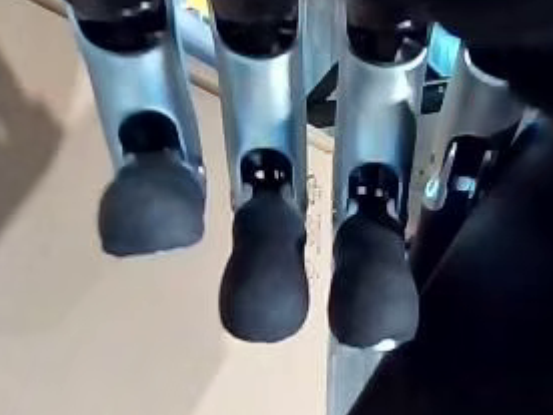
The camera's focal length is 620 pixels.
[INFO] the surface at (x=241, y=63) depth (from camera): 12 cm
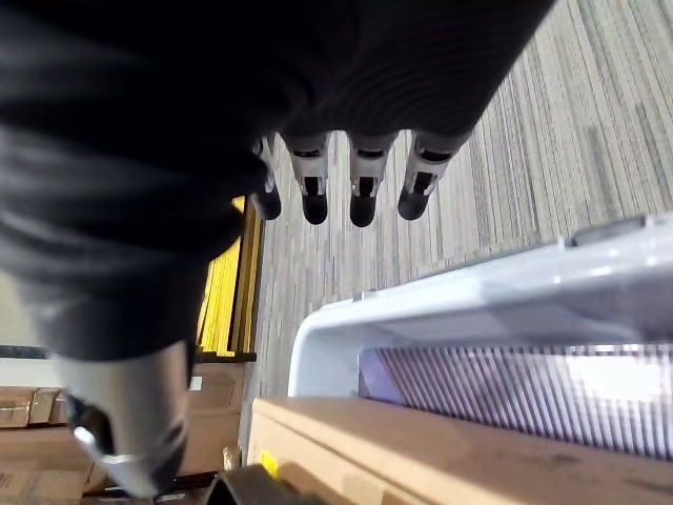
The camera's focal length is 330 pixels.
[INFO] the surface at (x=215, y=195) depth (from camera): 6 cm
